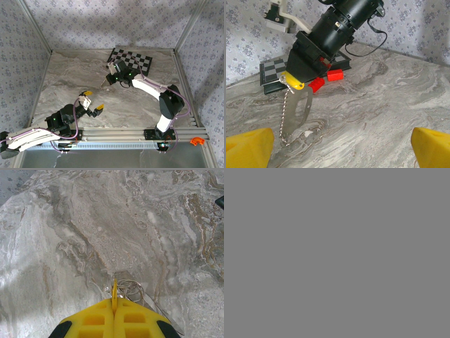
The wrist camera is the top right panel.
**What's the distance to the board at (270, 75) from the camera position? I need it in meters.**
The board at (270, 75) sits about 0.510 m away.

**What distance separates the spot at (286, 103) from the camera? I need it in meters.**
Roughly 0.271 m.

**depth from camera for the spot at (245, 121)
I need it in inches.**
It's 15.4 in away.

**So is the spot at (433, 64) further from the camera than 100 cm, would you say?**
no

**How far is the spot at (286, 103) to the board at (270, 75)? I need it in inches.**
I get 11.5 in.

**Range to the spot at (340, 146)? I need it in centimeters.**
Close to 31.6 cm.

